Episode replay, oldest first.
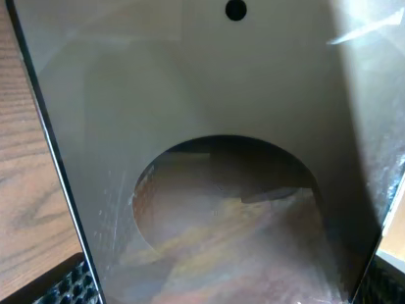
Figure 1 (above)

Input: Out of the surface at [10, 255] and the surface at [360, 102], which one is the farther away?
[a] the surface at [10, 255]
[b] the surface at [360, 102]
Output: a
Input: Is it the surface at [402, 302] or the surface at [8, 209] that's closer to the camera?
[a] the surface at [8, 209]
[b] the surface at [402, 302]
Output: b
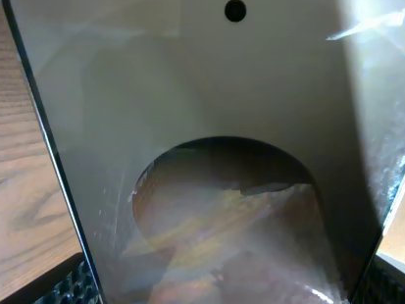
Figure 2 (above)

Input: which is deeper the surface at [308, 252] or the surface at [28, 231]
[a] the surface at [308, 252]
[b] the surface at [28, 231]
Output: b
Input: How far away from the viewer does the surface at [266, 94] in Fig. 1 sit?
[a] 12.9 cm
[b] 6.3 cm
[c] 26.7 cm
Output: b
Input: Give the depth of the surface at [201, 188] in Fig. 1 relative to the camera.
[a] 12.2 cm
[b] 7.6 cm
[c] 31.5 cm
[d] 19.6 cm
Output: b
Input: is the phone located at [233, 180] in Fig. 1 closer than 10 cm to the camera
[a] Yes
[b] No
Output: a
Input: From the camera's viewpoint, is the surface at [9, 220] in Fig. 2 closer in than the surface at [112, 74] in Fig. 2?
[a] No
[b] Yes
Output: a
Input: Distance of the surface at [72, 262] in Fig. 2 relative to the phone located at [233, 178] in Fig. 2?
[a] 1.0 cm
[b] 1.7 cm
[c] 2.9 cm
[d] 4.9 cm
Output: d
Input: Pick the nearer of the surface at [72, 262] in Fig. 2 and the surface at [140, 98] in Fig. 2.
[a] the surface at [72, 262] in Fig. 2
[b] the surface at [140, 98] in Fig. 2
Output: b
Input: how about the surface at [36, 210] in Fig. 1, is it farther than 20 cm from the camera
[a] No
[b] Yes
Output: b
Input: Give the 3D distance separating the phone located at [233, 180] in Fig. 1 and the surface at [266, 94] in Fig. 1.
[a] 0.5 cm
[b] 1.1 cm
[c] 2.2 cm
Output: c
